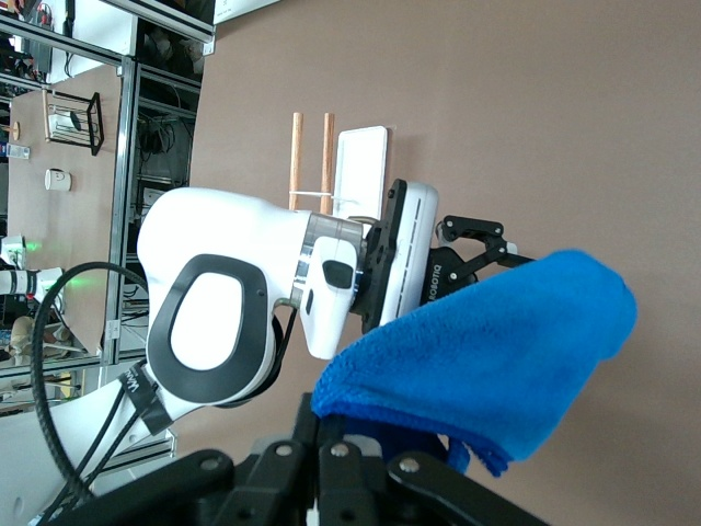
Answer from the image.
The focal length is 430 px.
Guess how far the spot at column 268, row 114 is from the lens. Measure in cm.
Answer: I'd say 91.8 cm.
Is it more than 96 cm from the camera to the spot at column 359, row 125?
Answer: no
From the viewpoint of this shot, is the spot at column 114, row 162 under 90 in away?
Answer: yes
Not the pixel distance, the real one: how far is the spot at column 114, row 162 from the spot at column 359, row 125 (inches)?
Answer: roughly 50.0 in
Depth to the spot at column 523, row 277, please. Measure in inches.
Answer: Depth: 7.5 in.
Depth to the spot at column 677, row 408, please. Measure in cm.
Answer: I'd estimate 43.5 cm.
